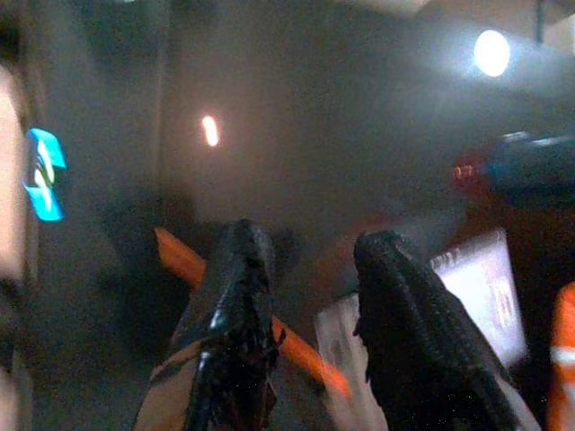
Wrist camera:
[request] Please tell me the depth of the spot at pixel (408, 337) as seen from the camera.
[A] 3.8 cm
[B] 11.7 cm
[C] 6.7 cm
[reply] [C]
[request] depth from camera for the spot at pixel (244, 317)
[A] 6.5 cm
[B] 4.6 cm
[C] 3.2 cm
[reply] [A]
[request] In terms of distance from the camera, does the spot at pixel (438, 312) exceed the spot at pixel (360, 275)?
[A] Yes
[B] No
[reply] [B]
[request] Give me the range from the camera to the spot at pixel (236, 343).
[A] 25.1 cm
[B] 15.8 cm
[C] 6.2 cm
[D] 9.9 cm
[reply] [C]
